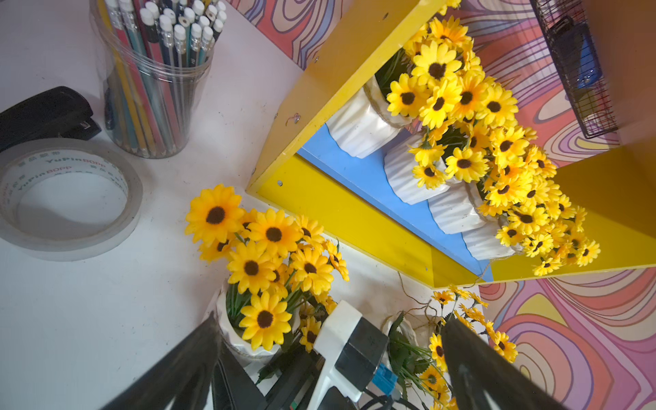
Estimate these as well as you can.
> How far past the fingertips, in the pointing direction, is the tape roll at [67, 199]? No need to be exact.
Measured along the approach axis, the fingertips are short of the tape roll at [67, 199] by 144 millimetres.
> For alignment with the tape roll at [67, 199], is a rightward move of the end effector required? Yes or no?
no
